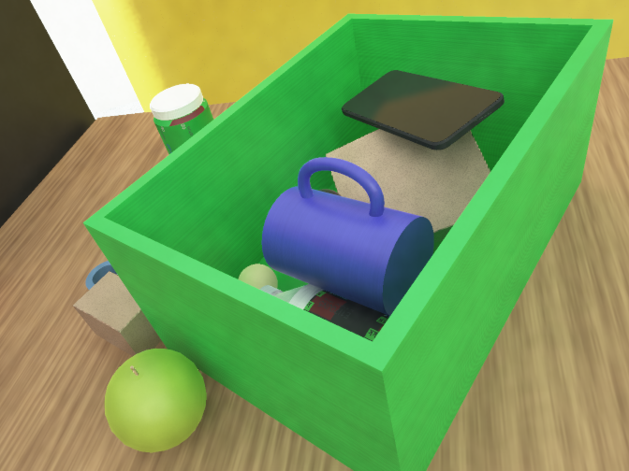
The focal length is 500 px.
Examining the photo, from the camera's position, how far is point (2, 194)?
0.733m

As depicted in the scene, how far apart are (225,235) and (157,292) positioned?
0.418 ft

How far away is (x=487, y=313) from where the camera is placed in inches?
14.70

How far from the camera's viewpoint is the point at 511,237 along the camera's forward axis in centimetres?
36.6

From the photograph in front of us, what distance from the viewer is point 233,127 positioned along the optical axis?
45.7 cm

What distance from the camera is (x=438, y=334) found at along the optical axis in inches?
11.42

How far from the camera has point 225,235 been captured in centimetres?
48.9

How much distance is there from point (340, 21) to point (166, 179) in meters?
0.284

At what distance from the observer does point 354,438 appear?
32.2 centimetres

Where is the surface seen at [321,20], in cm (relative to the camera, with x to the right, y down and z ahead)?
(1.2, -38.3, 89.0)

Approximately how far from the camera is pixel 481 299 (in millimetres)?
348

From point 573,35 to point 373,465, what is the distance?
0.389 meters

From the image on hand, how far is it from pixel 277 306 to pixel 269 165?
26.5cm

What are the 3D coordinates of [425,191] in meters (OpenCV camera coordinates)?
(0.100, -0.040, 0.463)

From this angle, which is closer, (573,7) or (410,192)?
(410,192)

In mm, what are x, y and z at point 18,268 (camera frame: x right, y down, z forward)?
(-388, 44, 628)

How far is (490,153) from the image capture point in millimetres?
572

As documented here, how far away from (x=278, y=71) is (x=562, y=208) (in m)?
0.306

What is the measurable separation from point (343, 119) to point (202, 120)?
0.560 ft
